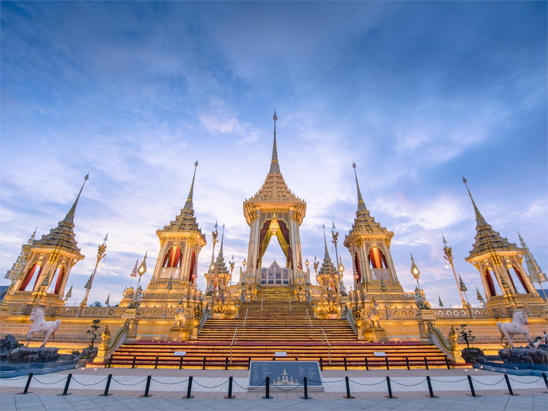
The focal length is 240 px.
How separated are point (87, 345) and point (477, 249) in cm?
3765

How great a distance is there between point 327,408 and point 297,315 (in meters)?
14.0

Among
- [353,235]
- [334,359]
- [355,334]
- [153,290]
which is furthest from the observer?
[353,235]

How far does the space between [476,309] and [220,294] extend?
72.5 ft

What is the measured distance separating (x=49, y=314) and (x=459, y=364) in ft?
95.7

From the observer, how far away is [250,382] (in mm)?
7273

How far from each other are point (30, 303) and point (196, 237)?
15750 mm

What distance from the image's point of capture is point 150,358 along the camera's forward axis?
12156mm

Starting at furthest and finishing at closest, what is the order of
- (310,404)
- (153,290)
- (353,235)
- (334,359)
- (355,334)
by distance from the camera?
(353,235) → (153,290) → (355,334) → (334,359) → (310,404)

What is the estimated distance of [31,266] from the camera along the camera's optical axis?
23.1m

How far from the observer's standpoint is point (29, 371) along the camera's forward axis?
1012 cm

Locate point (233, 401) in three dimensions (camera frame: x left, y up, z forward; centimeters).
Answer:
(115, -552, 672)

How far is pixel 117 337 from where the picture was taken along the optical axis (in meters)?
13.5

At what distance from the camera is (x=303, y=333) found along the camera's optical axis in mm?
15961

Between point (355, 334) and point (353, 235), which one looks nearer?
point (355, 334)

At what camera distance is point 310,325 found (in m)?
17.0

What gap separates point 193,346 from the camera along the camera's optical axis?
13.2 metres

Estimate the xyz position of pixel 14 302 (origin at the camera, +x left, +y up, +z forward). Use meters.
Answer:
(22.35, -8.35, 20.50)

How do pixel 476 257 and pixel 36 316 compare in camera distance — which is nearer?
pixel 36 316

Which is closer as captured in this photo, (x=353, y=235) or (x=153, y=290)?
(x=153, y=290)

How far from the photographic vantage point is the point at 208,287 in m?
24.3

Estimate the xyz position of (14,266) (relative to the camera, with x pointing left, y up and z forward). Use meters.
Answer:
(24.94, -5.87, 22.92)

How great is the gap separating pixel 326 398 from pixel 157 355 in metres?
9.48
